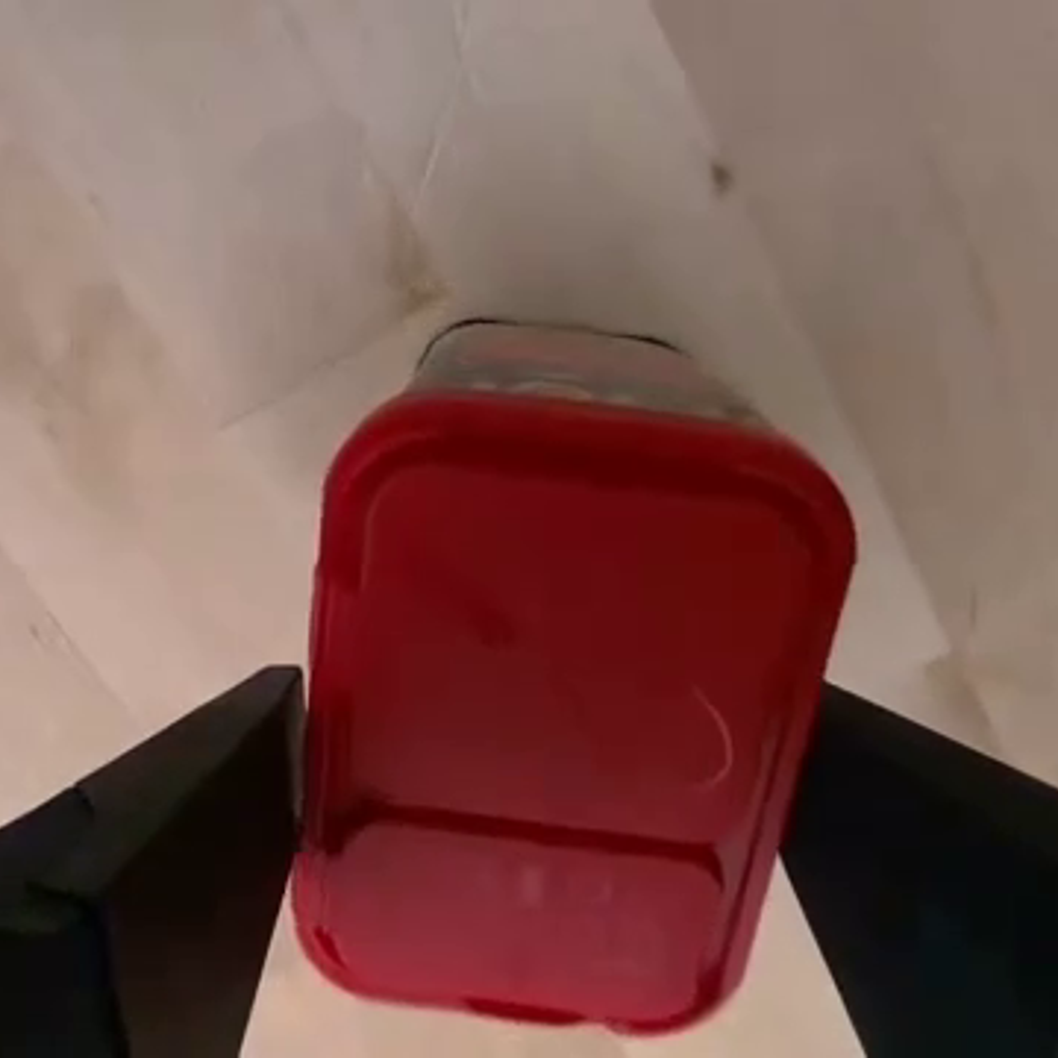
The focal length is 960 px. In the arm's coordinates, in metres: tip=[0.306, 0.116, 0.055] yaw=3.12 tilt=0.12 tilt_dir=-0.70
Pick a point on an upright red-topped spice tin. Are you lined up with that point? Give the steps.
Upright red-topped spice tin: at (548, 706)
Spot straight below the gripper: (544, 704)
Offset right in the image: about 0.001 m
Offset up in the image: about 0.010 m
Image right, in the arm's axes = (cos(yaw), sin(yaw)) = (cos(3.12), sin(3.12)) = (-1.000, 0.022)
Image up, in the arm's axes = (-sin(yaw), cos(yaw)) = (-0.022, -1.000)
Move = offset right * image right + offset up * image up = 0.001 * (-1.000, 0.022) + 0.010 * (-0.022, -1.000) = (-0.001, -0.010) m
Goal = tip + move = (0.306, 0.116) + (-0.001, -0.010) = (0.305, 0.106) m
Length of the move = sqrt((-0.001)^2 + (-0.010)^2) = 0.010 m
Lined up (within 0.02 m)? 0.010 < 0.02, so yes
